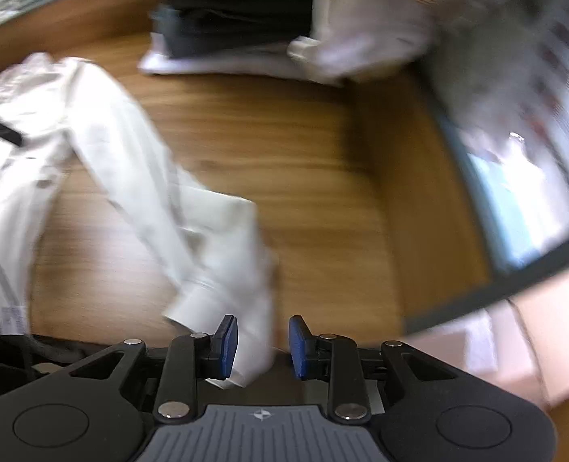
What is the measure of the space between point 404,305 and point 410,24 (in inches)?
10.13

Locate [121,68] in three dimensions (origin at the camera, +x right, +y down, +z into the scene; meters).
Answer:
(-0.273, -0.289, 0.409)

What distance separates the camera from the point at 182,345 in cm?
8.4

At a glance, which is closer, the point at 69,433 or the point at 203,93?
the point at 69,433

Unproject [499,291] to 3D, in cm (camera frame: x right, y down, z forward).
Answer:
(14.3, 3.6, 15.9)

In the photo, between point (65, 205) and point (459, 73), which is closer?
point (459, 73)

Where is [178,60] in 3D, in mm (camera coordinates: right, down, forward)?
(-155, -264, 387)

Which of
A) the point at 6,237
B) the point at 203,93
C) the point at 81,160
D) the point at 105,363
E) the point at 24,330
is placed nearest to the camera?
the point at 105,363

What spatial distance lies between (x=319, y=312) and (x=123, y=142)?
11.04 inches

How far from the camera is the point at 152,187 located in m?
0.274

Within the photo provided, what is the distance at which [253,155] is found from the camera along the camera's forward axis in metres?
0.335

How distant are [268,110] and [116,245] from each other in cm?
25.3

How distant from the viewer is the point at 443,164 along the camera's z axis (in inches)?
8.80

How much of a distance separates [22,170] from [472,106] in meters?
0.520

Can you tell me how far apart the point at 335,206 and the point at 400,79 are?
0.159 meters

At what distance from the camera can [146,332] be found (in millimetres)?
229

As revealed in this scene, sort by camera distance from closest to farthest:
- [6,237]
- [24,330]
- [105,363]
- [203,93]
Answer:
1. [105,363]
2. [24,330]
3. [6,237]
4. [203,93]

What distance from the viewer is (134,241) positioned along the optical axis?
0.267 m

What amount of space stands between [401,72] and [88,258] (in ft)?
1.228

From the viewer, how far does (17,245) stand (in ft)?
0.782

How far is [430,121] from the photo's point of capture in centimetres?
23.6

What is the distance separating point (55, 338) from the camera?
0.208 m

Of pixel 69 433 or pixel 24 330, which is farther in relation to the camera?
pixel 24 330
